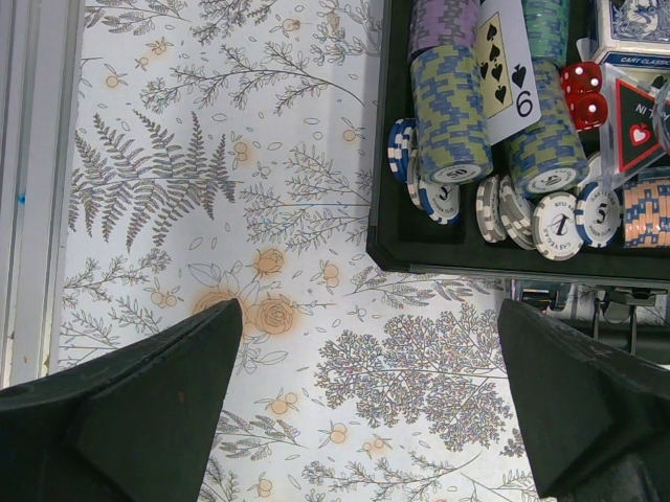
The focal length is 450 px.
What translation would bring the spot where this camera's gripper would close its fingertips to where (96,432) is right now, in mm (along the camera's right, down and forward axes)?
(-51, 9, -73)

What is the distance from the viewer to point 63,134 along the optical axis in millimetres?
362

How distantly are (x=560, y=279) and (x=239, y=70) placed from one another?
0.260m

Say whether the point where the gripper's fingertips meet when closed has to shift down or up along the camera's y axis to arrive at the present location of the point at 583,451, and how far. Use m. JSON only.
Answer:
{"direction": "down", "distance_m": 0.020}

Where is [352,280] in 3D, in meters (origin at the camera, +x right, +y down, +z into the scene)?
(0.013, 0.021, 0.323)

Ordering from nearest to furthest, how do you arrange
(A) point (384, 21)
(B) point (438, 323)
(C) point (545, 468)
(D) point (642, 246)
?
1. (C) point (545, 468)
2. (D) point (642, 246)
3. (A) point (384, 21)
4. (B) point (438, 323)

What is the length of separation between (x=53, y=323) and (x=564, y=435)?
0.370 metres

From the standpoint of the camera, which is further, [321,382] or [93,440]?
[321,382]

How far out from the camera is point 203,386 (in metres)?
0.119

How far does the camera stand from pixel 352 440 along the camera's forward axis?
32.6 cm

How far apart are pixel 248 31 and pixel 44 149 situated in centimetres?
18.3

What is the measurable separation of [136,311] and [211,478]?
0.445ft

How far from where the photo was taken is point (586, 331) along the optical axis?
0.943 ft

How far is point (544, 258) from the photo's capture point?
0.255 meters

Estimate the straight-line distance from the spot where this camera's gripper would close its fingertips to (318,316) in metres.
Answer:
0.181

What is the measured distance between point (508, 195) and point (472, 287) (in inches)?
3.43

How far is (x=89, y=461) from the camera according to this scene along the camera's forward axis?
7.4 centimetres

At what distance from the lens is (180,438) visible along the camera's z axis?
0.348 feet

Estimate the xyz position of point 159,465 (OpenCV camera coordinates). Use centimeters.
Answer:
(-3.6, 4.5, 9.7)

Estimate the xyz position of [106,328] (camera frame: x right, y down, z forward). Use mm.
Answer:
(-167, 58, 347)

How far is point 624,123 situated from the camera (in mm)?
238

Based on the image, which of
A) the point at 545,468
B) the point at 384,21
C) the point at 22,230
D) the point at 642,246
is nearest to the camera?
the point at 545,468

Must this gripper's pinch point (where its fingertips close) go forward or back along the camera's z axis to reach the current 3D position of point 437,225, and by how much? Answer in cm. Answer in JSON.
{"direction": "forward", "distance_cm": 12.5}

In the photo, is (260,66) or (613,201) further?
(260,66)

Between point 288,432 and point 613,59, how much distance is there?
0.320m

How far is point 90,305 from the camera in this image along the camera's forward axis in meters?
0.348

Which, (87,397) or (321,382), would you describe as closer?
(87,397)
